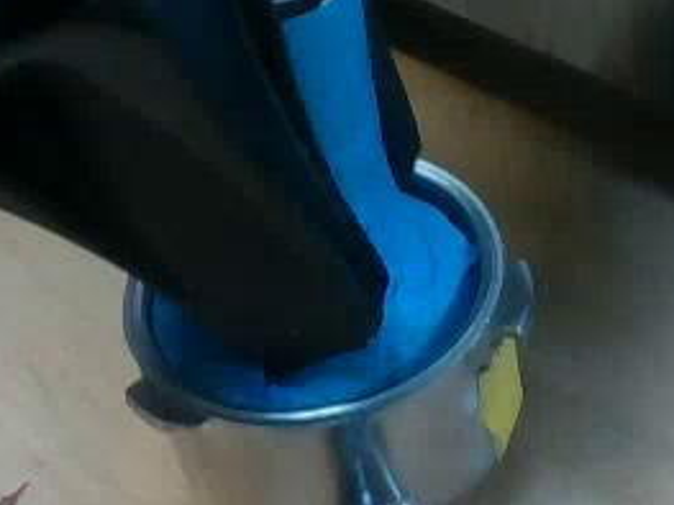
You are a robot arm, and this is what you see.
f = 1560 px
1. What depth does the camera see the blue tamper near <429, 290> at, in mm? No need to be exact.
228
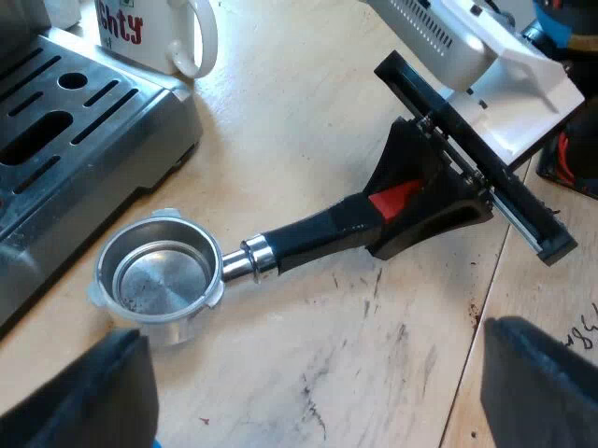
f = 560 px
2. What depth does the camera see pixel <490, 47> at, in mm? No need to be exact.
261
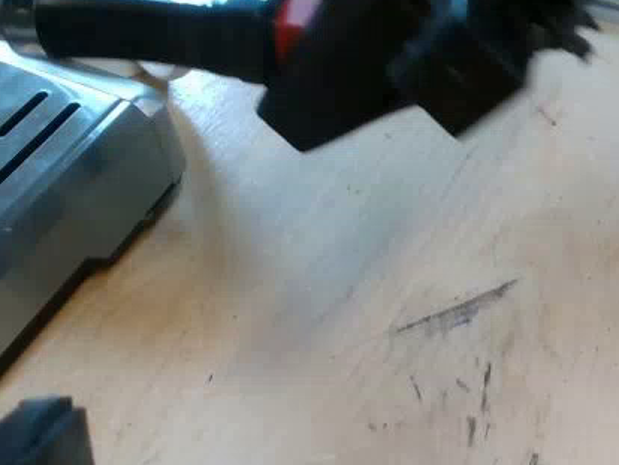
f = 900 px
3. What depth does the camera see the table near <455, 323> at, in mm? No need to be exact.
398
